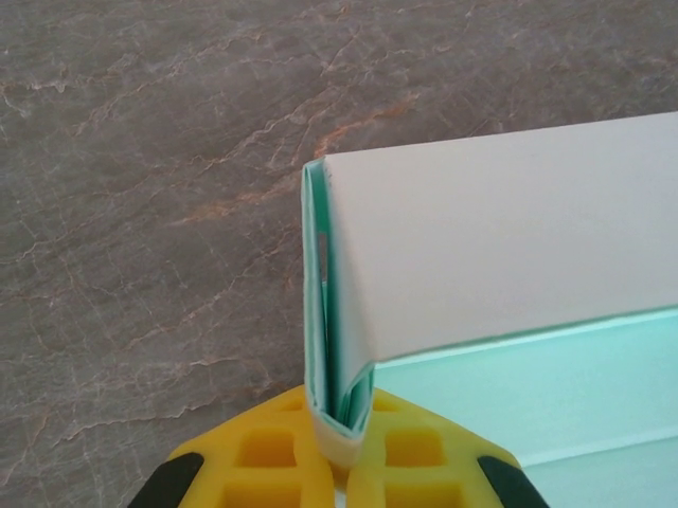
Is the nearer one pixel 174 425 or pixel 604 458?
pixel 604 458

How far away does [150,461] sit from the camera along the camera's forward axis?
0.653 feet

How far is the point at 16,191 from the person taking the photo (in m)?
0.230

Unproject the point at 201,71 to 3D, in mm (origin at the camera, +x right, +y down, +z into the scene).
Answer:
(-85, -119, 268)

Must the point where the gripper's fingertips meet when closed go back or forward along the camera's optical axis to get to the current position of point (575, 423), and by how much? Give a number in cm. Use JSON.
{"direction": "forward", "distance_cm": 5.4}

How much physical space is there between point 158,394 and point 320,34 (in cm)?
25.1

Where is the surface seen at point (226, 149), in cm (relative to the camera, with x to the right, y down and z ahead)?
(-6.6, -6.4, 25.4)

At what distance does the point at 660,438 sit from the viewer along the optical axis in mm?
151

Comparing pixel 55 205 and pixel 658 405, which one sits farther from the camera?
pixel 55 205

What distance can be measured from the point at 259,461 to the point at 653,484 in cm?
16.1

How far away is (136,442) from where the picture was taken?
0.201 metres

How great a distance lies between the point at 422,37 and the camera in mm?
300

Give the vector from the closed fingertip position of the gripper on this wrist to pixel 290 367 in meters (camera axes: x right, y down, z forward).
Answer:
(-0.024, 0.025, 0.127)

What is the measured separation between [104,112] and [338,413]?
25.1 centimetres

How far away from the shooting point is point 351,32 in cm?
29.3

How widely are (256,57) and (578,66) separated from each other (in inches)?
9.42

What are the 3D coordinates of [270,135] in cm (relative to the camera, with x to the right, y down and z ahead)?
(-3.9, -7.4, 26.0)

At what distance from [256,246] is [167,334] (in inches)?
2.63

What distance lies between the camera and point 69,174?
23.6cm

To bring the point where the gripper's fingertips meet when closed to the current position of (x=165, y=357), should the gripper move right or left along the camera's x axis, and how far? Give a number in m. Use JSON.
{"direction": "left", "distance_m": 0.088}

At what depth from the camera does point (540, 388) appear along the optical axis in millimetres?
148

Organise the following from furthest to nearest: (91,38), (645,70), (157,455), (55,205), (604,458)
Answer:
1. (645,70)
2. (91,38)
3. (55,205)
4. (157,455)
5. (604,458)

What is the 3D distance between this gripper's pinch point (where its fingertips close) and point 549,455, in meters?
0.100

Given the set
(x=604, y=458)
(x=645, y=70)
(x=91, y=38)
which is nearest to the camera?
(x=604, y=458)

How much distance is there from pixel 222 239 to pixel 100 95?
0.399 feet

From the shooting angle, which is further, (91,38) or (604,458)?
(91,38)

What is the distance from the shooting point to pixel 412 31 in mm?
301
